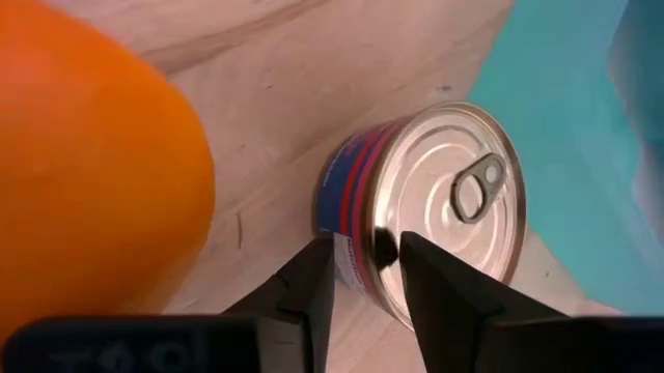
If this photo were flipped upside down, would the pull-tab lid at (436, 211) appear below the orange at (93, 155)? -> no
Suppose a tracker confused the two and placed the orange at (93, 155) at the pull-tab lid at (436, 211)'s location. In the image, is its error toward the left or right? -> right
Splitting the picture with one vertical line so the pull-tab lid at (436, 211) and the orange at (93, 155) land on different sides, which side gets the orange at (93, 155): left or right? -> left
